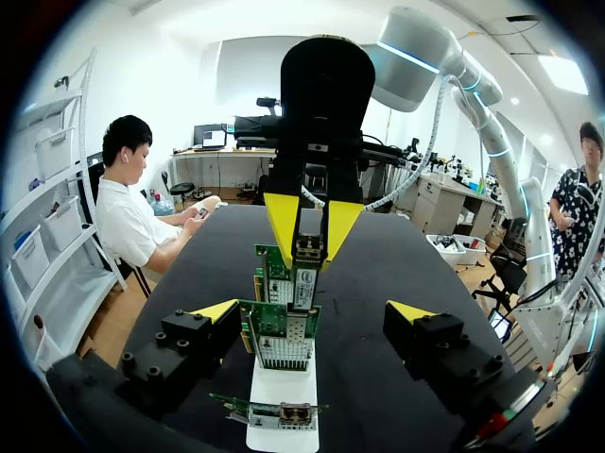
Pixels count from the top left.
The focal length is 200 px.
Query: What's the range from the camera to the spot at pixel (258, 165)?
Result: The spot at pixel (258, 165) sits about 283.2 centimeters away.
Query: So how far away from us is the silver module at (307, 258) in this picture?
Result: The depth is 11.7 centimeters.
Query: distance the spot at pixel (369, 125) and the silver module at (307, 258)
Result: Roughly 316.4 centimeters in a straight line.
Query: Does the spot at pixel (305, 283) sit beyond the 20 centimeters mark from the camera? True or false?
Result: False.
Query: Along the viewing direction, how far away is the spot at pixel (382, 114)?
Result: Estimated at 257.4 centimeters.
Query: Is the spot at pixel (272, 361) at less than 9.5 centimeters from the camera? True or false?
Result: False.
